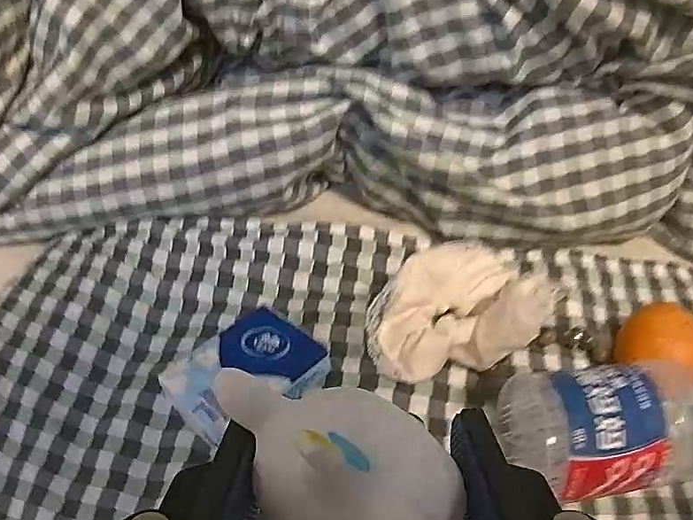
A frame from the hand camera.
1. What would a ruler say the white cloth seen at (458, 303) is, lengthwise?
9.7 centimeters.
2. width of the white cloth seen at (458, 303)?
6.5 centimeters.
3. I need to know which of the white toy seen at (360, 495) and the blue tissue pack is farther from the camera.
The blue tissue pack.
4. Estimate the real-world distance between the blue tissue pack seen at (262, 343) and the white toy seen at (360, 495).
18.6 centimeters.
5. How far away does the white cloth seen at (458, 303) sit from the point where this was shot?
27.5 centimeters.
